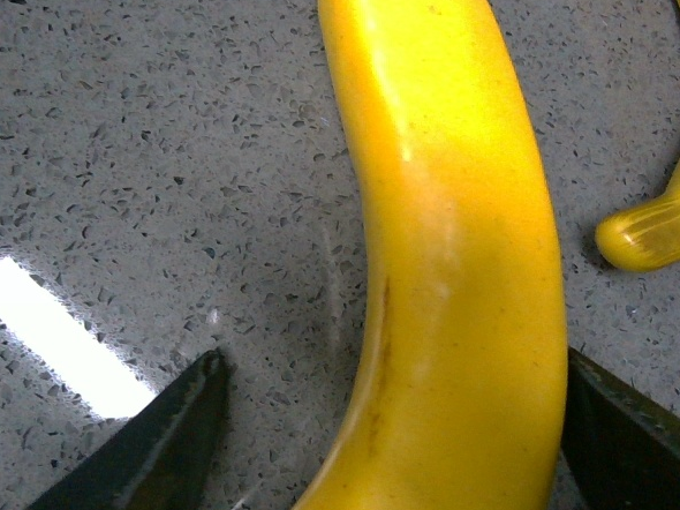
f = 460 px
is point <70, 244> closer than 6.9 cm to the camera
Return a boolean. False
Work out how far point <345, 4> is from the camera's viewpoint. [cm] 9.4 cm or so.
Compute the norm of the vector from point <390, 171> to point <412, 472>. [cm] That's roughly 5.3 cm.
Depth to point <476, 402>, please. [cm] About 7.8 cm.
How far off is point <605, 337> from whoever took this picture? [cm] It's roughly 13.1 cm from the lens.
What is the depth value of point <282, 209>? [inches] 4.4 in, roughly.
